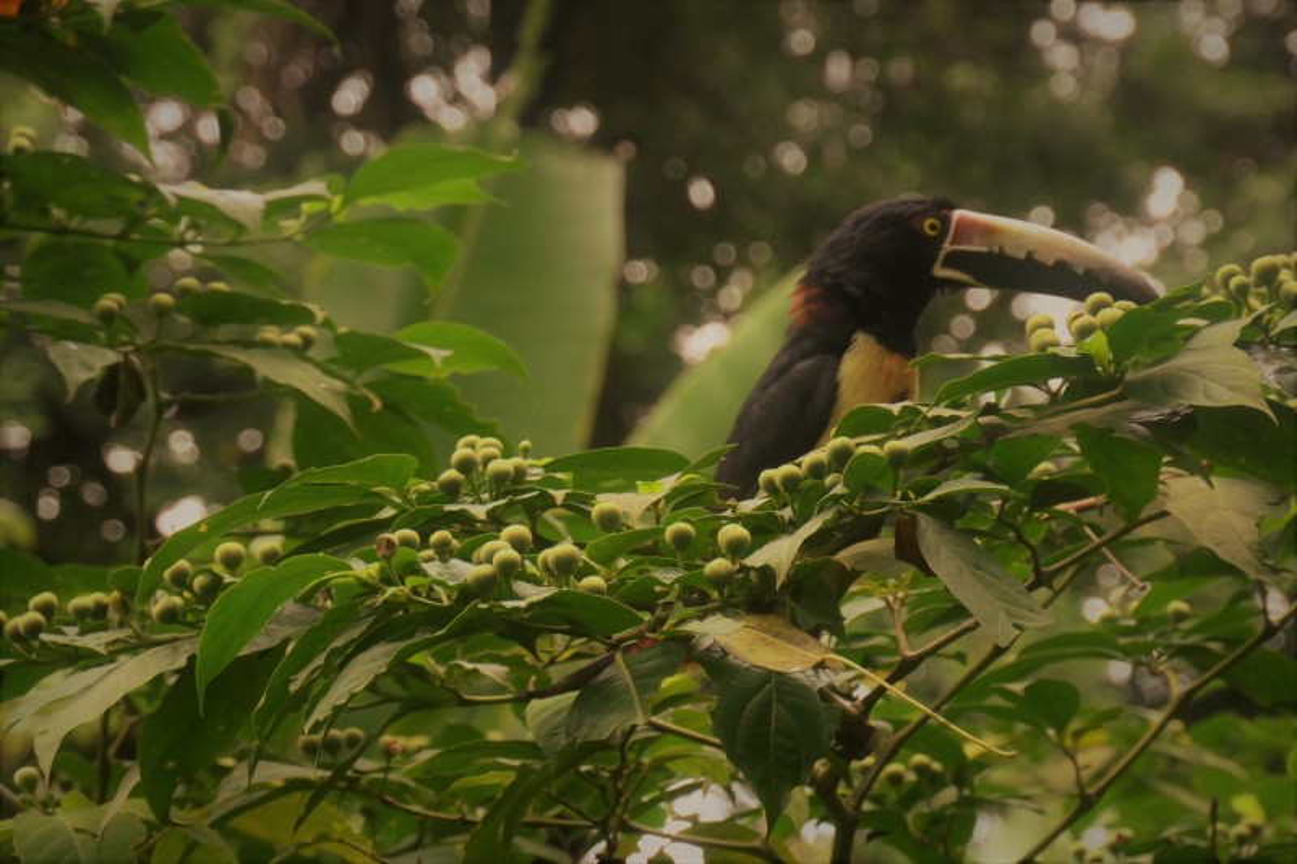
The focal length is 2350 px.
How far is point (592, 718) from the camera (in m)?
0.777
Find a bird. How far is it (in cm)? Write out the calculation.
Location: (887, 310)
Opposite edges: (715, 475), (1043, 226)
Size in pixels = sqrt((1043 - 715)^2 + (475 - 226)^2) = 412 px
True size ≈ 22.0 cm
Distance from the camera = focal length * true size / size in pixels = 2350 * 22.0 / 412 = 125.5 cm
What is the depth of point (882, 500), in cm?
80.6
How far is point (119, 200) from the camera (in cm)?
95.7
